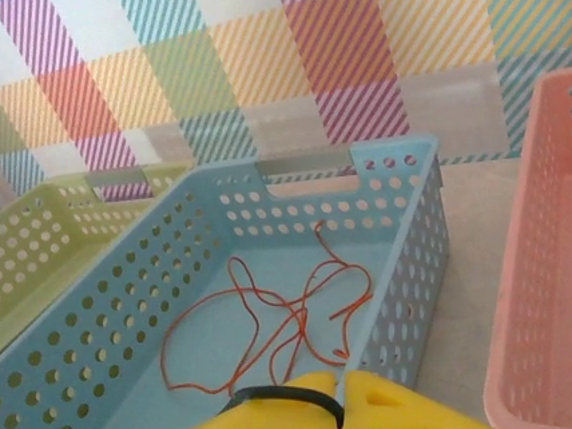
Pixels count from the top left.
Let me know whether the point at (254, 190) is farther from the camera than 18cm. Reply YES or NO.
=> YES.
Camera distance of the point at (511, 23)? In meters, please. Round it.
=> Approximately 0.41m.
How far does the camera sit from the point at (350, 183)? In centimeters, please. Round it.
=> Approximately 39cm.
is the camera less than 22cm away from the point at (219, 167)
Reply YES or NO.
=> NO.
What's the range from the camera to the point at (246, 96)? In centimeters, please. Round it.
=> Approximately 55cm.
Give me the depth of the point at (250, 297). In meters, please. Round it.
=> Approximately 0.40m.
